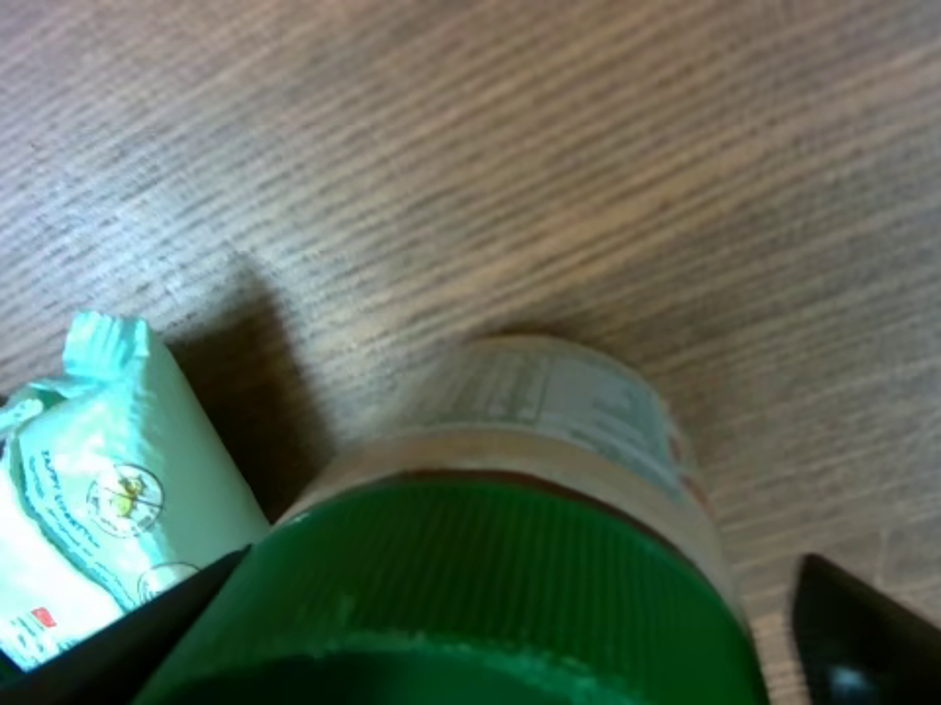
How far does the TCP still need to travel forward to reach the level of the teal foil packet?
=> 1.7 centimetres
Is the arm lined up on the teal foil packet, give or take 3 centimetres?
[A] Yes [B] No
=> B
